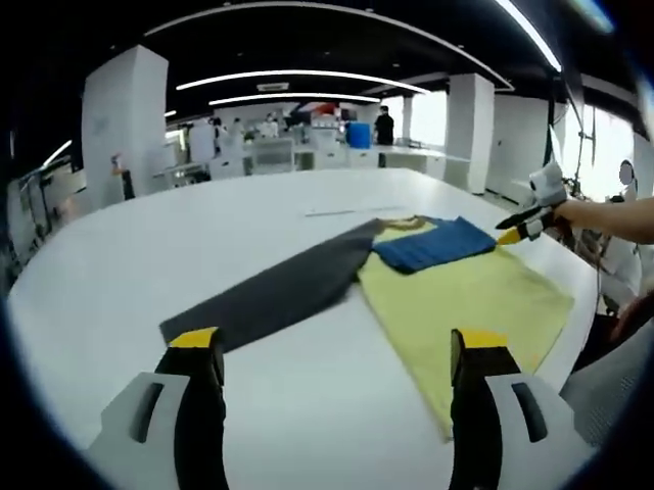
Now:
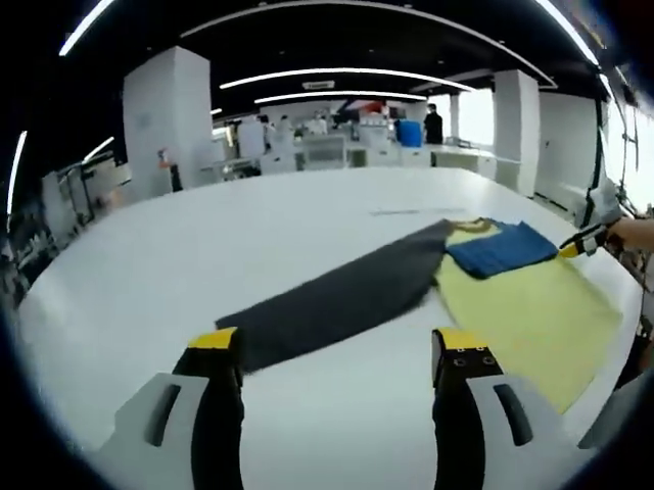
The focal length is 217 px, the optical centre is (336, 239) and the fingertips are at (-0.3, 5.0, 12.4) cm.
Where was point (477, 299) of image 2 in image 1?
[404, 293]
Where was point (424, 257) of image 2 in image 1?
[349, 256]
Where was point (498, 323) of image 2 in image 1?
[428, 315]
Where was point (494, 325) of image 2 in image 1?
[423, 317]
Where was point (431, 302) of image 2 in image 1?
[353, 298]
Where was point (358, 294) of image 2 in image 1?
[284, 292]
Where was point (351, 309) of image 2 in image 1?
[276, 306]
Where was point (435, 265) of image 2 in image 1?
[360, 263]
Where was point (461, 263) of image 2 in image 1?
[387, 260]
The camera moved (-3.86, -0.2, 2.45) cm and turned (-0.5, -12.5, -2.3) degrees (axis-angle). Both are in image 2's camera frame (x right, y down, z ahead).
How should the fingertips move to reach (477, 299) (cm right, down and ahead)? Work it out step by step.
In image 1: (404, 293)
Lens distortion: too large to triangulate
Depth by eye ≈ 23.4 cm
Right of the camera ≈ 18.6 cm
Down from the camera ≈ 7.9 cm
Offset = (right, down, depth) - fingertips = (18.6, 7.9, 23.4) - (-0.3, 5.0, 12.4) = (18.9, 2.9, 11.0) cm
Between the fingers? no
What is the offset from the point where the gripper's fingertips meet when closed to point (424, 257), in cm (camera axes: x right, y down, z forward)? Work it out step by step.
In image 1: (349, 256)
Lens distortion: too large to triangulate
Depth by eye ≈ 32.4 cm
Right of the camera ≈ 13.9 cm
Down from the camera ≈ 2.9 cm
Offset = (right, down, depth) - fingertips = (13.9, 2.9, 32.4) - (-0.3, 5.0, 12.4) = (14.2, -2.1, 20.0) cm
Between the fingers? no
